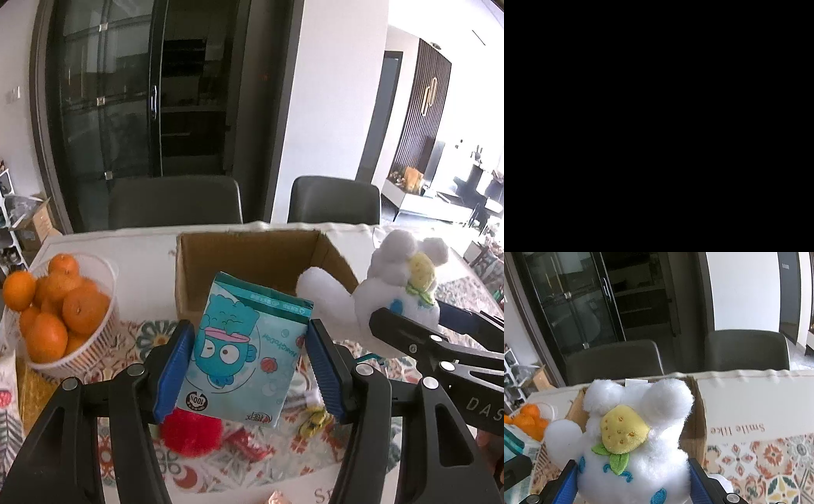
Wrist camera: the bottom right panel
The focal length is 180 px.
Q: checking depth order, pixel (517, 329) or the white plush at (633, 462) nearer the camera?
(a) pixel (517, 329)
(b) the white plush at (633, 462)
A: b
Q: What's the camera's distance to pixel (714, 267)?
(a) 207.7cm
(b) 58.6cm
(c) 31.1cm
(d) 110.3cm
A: d
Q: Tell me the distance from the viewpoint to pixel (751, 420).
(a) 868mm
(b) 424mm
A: b
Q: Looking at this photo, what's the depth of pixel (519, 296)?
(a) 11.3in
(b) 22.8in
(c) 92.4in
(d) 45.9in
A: d
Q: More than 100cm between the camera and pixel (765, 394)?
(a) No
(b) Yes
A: a
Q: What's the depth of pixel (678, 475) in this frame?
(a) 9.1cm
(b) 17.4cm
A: a
